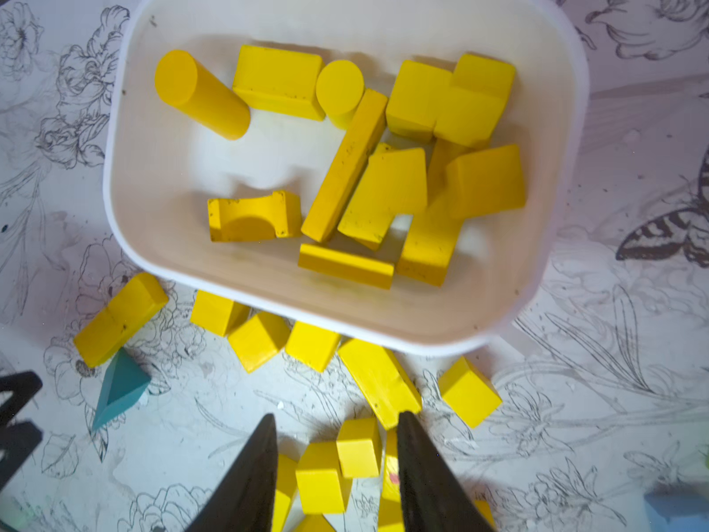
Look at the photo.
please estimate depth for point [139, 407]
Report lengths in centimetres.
25.8
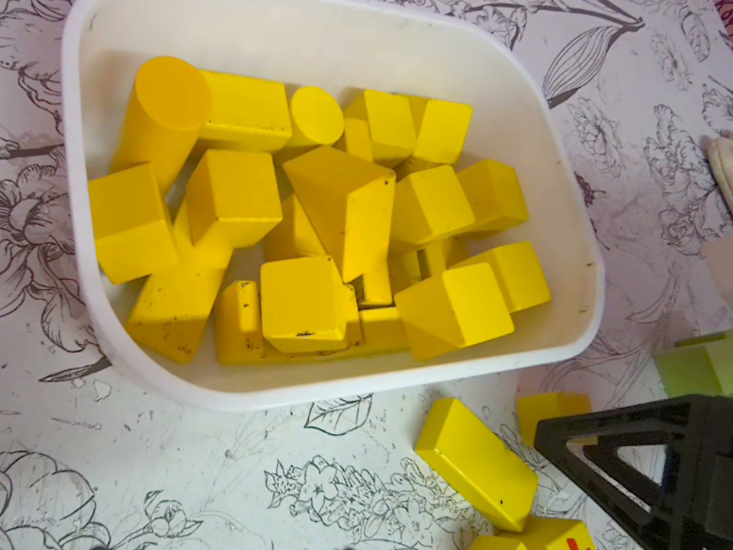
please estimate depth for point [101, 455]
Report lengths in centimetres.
18.0
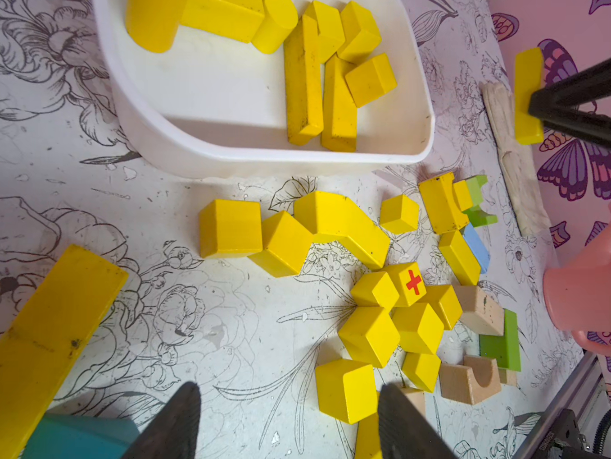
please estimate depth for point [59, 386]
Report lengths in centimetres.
12.8
